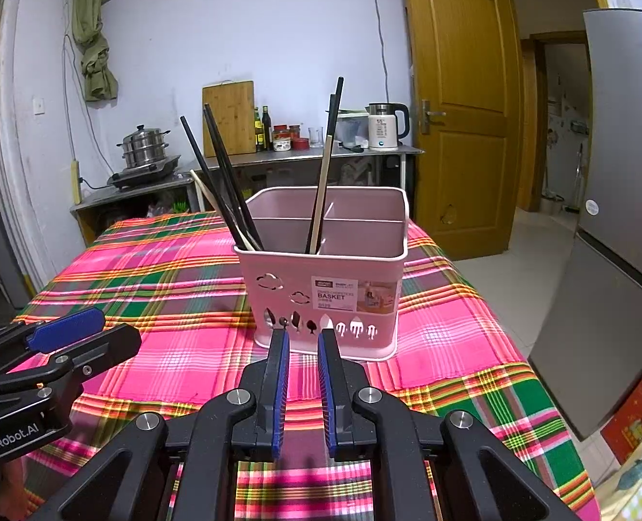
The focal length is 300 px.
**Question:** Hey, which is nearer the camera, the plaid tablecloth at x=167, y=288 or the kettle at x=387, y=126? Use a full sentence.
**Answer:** In the depth comparison of the plaid tablecloth at x=167, y=288 and the kettle at x=387, y=126, the closer one is the plaid tablecloth.

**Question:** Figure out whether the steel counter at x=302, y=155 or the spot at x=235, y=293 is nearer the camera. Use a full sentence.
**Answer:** Of the spot at x=235, y=293 and the steel counter at x=302, y=155, the camera is closer to the spot at x=235, y=293.

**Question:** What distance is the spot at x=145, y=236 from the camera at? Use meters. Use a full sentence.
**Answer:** In camera coordinates, the spot at x=145, y=236 has a depth of 0.590 m.

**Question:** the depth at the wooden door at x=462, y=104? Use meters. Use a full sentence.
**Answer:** Seen from the camera, the wooden door at x=462, y=104 lies at a depth of 1.343 m.

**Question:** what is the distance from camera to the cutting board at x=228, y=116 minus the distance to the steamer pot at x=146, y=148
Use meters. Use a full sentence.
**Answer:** The cutting board at x=228, y=116 is farther from the camera than the steamer pot at x=146, y=148 by 0.240 m.

